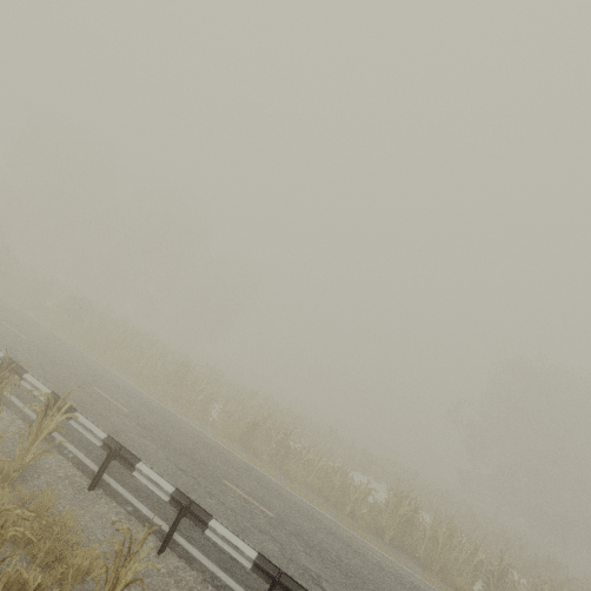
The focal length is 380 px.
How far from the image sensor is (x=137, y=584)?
18.9ft

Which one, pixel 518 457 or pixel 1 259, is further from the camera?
pixel 518 457

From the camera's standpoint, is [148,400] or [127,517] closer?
[127,517]

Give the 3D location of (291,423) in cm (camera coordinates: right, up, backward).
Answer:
(-33, -920, -2720)

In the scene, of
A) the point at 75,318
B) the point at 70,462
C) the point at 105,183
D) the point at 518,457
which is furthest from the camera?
the point at 105,183

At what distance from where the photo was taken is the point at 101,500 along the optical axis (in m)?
7.34

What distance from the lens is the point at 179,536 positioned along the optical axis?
7.27 meters

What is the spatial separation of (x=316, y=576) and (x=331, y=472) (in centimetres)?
899

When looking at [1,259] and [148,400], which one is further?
[1,259]

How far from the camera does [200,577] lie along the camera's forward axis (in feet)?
21.7

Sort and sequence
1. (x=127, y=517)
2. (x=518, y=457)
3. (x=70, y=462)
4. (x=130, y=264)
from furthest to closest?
1. (x=130, y=264)
2. (x=518, y=457)
3. (x=70, y=462)
4. (x=127, y=517)
